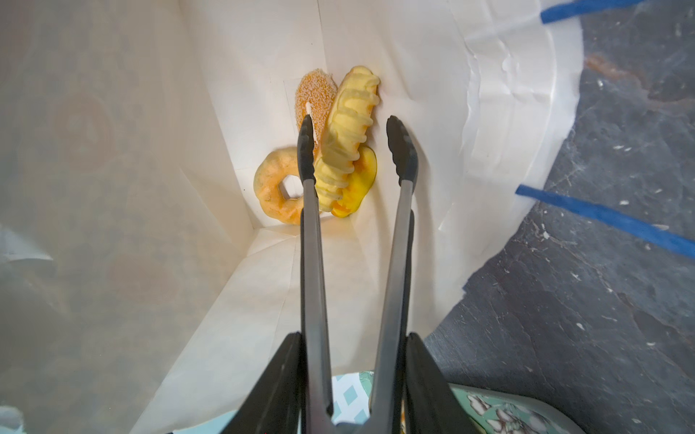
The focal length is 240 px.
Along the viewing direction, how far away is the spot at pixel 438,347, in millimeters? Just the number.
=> 331
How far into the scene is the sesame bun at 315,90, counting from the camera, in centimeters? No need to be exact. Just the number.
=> 25
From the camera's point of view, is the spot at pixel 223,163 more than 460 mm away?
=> no
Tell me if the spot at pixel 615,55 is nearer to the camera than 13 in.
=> yes
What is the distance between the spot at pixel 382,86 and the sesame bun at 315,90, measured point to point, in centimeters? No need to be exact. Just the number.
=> 8
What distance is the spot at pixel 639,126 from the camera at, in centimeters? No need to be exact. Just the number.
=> 13
